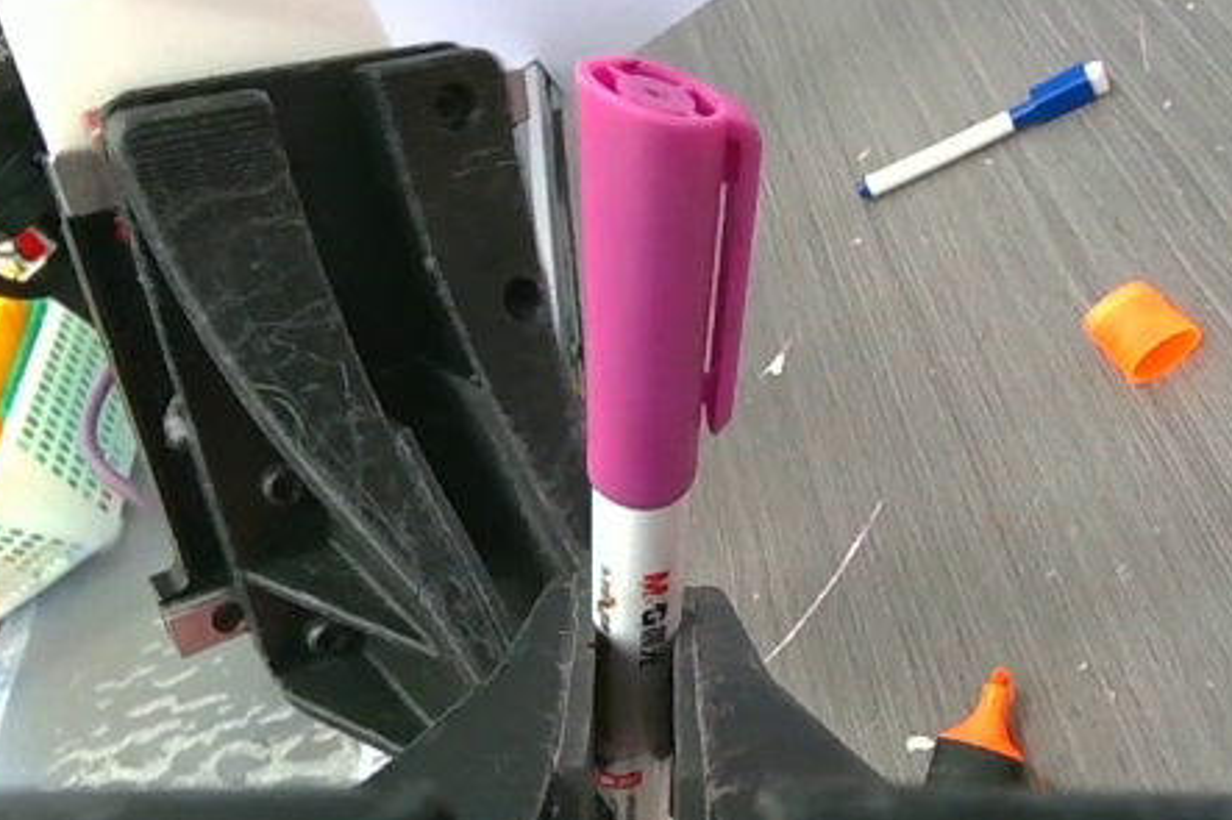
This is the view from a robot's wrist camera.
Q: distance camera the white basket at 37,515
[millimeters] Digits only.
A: 702
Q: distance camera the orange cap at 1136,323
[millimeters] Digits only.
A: 374
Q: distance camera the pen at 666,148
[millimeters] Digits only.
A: 84
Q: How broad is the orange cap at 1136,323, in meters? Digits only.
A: 0.035
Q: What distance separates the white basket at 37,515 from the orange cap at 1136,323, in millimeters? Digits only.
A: 658
